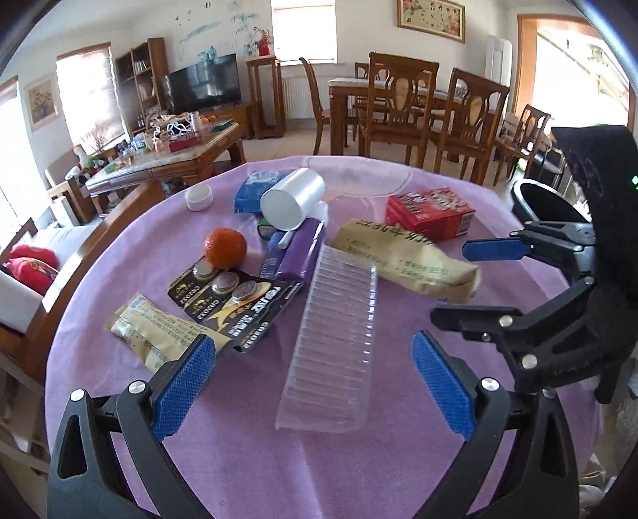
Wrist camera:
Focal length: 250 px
[INFO] the spot at column 366, row 420 observed depth: 11.6 cm
[INFO] small yellow packet pixel: column 158, row 335
[INFO] battery card pixel: column 235, row 300
[INFO] distance from camera to the white cap @ column 199, row 197: 26.2 cm
[INFO] distance camera to the spot at column 254, row 256: 21.0 cm
[INFO] depth reading for the white cup: 18.2 cm
